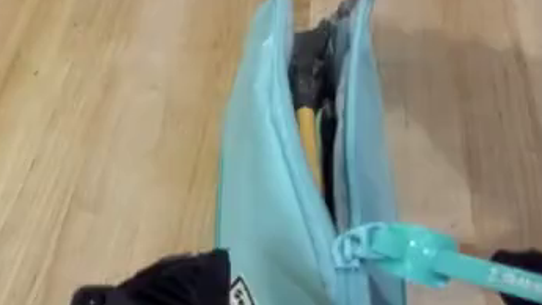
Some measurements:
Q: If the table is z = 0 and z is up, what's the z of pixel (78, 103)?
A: 0.0 centimetres
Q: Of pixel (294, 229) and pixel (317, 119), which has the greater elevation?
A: Pixel (294, 229)
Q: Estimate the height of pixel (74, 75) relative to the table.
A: 0.0 centimetres
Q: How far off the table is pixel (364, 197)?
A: 10.2 centimetres
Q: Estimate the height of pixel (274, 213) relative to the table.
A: 9.4 centimetres
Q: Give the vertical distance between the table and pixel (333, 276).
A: 9.8 centimetres
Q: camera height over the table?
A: 26.6 centimetres
